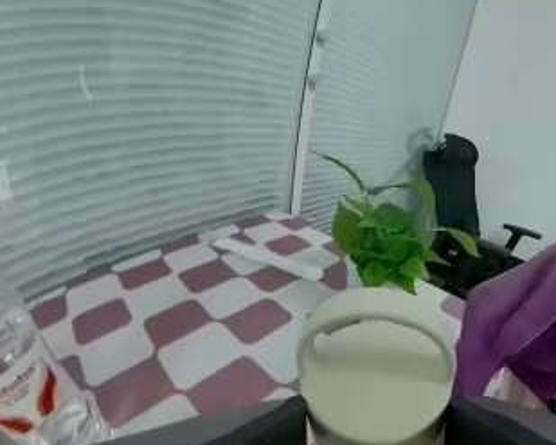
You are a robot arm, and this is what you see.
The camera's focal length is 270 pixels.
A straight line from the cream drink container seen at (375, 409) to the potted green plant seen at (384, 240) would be 0.274m long.
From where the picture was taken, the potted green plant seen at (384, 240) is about 0.319m away.
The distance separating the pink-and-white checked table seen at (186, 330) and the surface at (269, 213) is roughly 0.418m.
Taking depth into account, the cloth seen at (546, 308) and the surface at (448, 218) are 1.433m apart.
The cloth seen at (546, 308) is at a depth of 0.098m.
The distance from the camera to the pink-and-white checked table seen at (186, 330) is 0.356m.
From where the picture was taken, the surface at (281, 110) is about 0.664m away.
